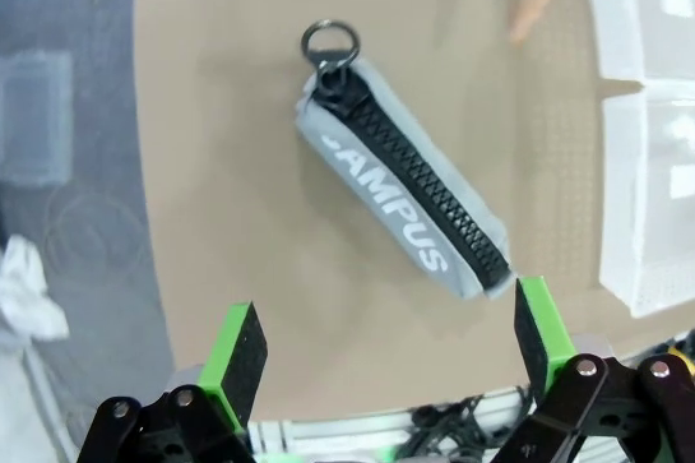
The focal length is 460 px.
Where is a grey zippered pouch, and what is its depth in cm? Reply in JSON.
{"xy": [402, 181], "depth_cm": 30.2}
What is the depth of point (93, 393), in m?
1.30
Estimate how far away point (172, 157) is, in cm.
37.1
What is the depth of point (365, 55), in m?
0.38
